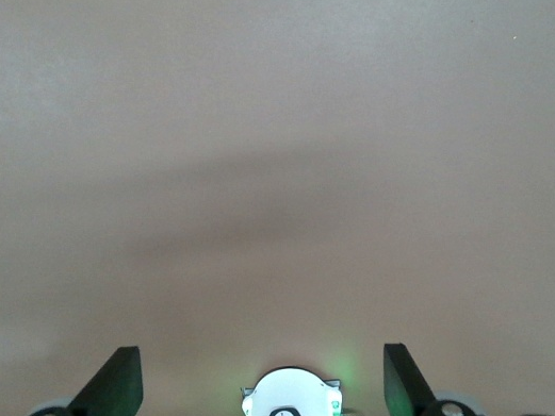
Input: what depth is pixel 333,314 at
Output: 727 mm
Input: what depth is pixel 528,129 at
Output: 603 mm
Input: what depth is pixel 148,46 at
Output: 611 mm
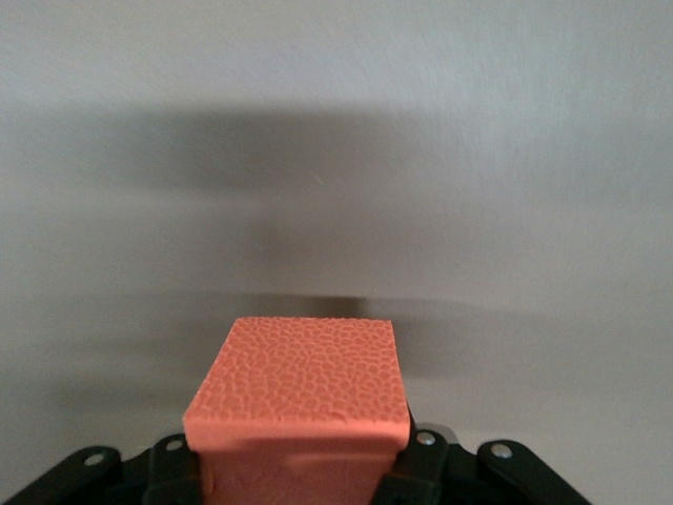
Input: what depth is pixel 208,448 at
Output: 108 mm
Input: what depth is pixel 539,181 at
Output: 158 mm
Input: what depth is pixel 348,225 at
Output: 167 mm
